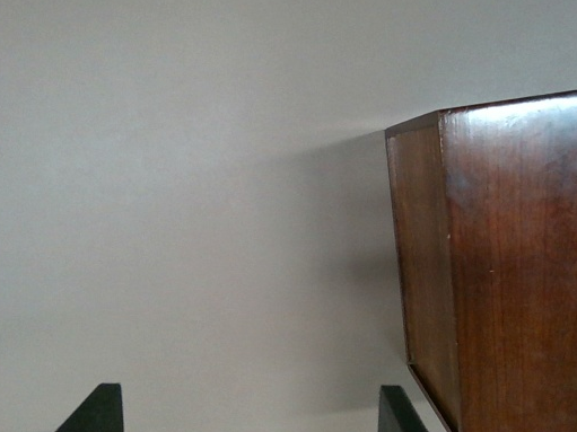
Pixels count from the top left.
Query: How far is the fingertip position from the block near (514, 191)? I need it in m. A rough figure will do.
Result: 0.34 m
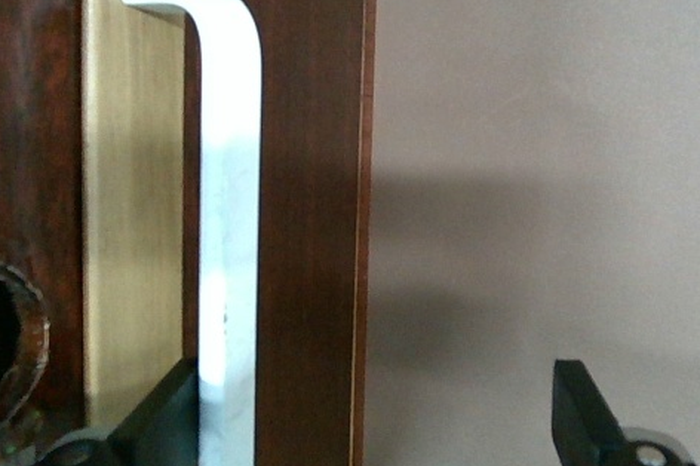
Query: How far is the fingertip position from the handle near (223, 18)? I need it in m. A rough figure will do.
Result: 0.11 m
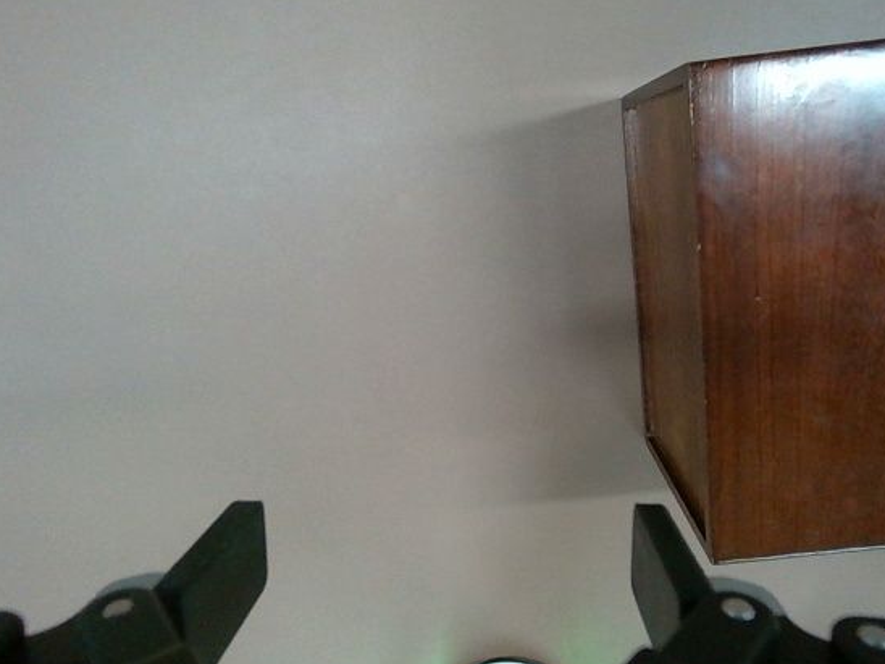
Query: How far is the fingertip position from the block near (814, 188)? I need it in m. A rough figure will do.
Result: 0.34 m
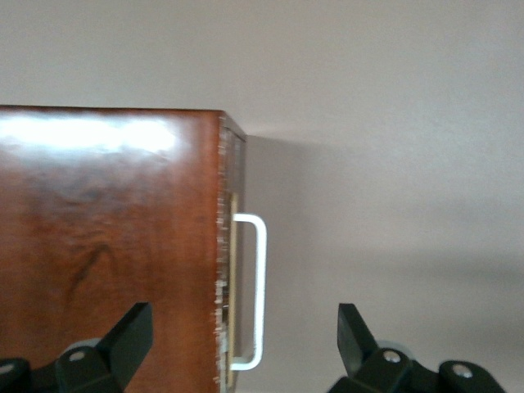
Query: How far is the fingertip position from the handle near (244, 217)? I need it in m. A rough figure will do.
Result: 0.16 m
